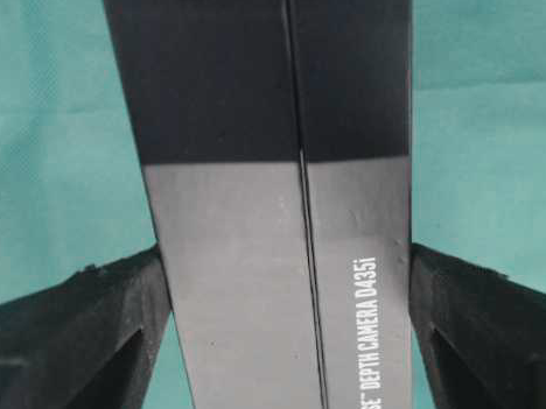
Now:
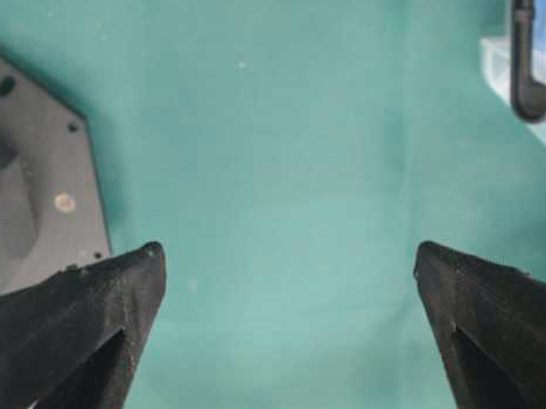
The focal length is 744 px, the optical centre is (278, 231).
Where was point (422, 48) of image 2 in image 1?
out of view
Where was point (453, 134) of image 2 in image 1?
out of view
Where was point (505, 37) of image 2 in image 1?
out of view
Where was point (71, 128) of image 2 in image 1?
out of view
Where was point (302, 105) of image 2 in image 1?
out of view
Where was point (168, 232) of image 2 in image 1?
out of view
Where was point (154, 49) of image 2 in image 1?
out of view
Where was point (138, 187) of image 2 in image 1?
out of view
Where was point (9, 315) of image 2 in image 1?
on the gripper
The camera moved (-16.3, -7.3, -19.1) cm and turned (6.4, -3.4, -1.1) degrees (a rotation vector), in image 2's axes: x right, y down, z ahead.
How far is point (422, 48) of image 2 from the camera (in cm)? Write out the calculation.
In image 1: out of view, so can't triangulate
Depth by eye ≈ 41.4 cm
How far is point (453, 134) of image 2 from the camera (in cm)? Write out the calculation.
In image 1: out of view, so can't triangulate
Depth by eye ≈ 43.6 cm
